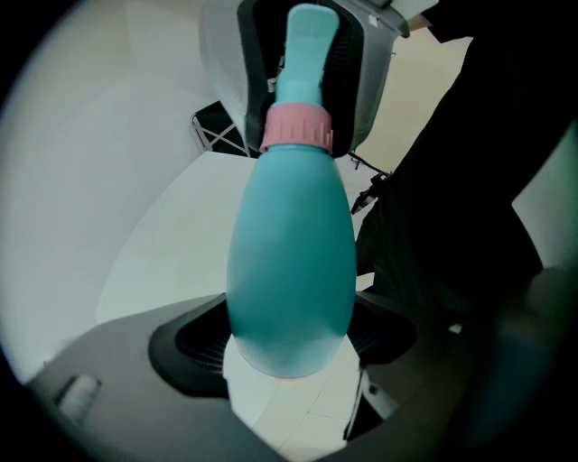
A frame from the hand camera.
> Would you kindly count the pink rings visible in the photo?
One
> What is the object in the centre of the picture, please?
A teal bottle with a pink collar
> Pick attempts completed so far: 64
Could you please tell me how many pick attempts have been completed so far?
So far, 64 pick attempts have been completed.
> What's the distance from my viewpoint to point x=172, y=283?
9.8 in
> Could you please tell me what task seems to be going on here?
Gripping and holding a bottle
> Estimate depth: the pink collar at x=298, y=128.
2.1 in
